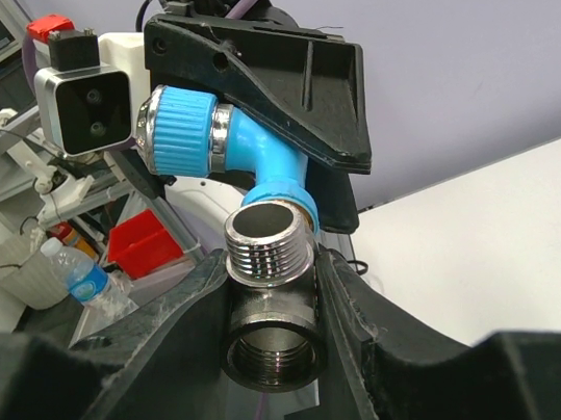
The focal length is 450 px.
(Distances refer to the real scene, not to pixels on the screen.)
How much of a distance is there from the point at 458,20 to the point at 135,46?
591 millimetres

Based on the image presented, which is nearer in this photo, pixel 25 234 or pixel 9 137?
pixel 9 137

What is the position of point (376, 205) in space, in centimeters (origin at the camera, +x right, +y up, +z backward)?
(17.9, 0.9, -84.2)

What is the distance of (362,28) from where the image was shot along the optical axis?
66.7 cm

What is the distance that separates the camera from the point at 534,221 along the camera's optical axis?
62.9 cm

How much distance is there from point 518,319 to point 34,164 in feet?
4.29

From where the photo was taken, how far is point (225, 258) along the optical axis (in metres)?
0.13

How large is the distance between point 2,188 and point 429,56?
265.9cm

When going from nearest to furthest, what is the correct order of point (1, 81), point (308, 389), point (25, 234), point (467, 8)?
point (308, 389), point (467, 8), point (1, 81), point (25, 234)

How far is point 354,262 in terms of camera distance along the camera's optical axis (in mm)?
706

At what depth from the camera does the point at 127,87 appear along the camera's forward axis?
23.5 centimetres

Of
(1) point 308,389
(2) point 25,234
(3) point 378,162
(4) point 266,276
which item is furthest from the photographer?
(2) point 25,234

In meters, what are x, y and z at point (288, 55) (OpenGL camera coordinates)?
(0.004, 0.071, -0.206)

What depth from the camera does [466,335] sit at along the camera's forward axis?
0.55m

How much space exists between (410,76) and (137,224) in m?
0.63

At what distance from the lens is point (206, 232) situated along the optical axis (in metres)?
0.88

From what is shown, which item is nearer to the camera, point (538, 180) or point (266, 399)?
point (266, 399)

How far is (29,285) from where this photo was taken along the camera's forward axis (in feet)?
8.18

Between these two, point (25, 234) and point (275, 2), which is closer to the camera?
point (275, 2)

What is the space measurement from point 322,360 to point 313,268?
2.8 centimetres

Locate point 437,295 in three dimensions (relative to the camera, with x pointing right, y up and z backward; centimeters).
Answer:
(21.4, -11.6, -61.1)

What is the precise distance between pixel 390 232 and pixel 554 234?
0.767ft

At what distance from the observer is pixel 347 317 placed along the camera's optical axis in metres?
0.09
